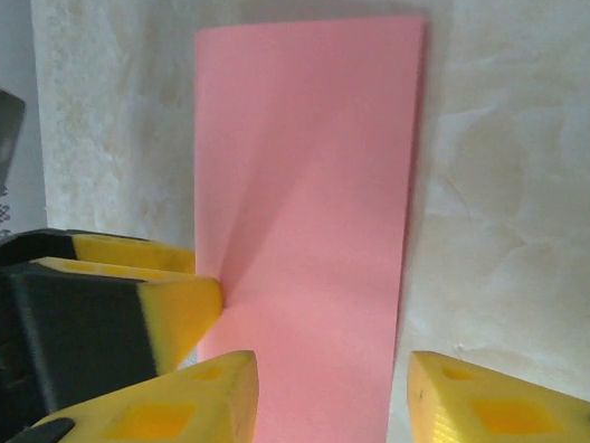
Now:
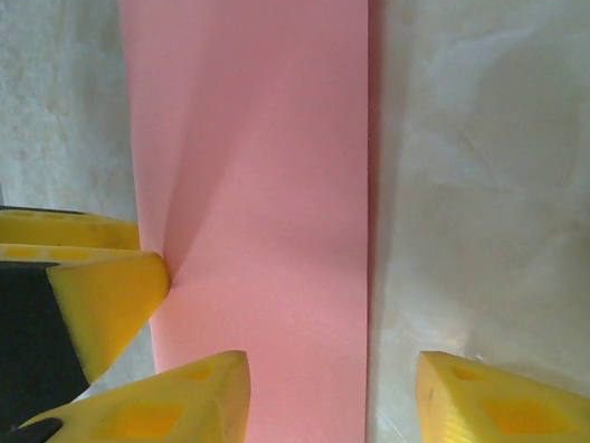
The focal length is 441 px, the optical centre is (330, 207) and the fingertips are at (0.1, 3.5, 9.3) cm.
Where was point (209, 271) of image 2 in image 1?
[259, 295]
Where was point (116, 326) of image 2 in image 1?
[183, 335]
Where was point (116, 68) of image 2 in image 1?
[174, 118]
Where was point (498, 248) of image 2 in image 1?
[471, 261]
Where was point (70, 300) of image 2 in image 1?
[152, 310]
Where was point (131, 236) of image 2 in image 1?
[187, 261]
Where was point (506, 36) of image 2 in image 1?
[474, 112]
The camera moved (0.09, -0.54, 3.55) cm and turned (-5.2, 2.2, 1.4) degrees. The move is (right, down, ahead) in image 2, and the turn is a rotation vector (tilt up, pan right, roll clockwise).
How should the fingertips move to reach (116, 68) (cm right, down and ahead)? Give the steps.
Match in image 1: (174, 118)
Lens distortion: small
Corrected for the turn = (174, 118) rotated by (5.2, -2.2, -1.4) degrees = (148, 78)
Disparity in x = 148 - 116 = 32 px
Pixels from centre = 148 - 330 = -182 px
Depth = (focal length * move right - pixels from centre * move ahead) / disparity = (441 * 0.09 - (-182) * 3.55) / 32 = (39.69 - (-646.1)) / 32 = 685.79 / 32 = 21.4 cm
Right of the camera = (x - centre x) * depth / focal length = (116 - 330) * 21.4 / 441 = -10.4 cm
Down from the camera = (y - centre y) * depth / focal length = (68 - 207) * 21.4 / 441 = -6.7 cm
From the fingertips = (right, down, depth) - fingertips = (-10.4, -6.7, 21.4) - (0.1, 3.5, 9.3) = (-10.5, -10.2, 12.1) cm
Between the fingers? no
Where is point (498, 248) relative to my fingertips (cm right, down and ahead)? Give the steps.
Match in image 1: (471, 261)
Lens distortion: small
Corrected for the turn = (471, 261) rotated by (5.2, -2.2, -1.4) degrees = (452, 217)
Disparity in x = 452 - 498 = -46 px
Pixels from centre = 452 - 330 = 122 px
Depth = (focal length * move right - pixels from centre * move ahead) / disparity = (441 * 0.09 - 122 * 3.55) / (-46) = (39.69 - 433.1) / (-46) = -393.41 / (-46) = 8.6 cm
Right of the camera = (x - centre x) * depth / focal length = (498 - 330) * 8.6 / 441 = 3.3 cm
Down from the camera = (y - centre y) * depth / focal length = (248 - 207) * 8.6 / 441 = 0.8 cm
From the fingertips = (right, down, depth) - fingertips = (3.3, 0.8, 8.6) - (0.1, 3.5, 9.3) = (3.2, -2.7, -0.7) cm
Between the fingers? no
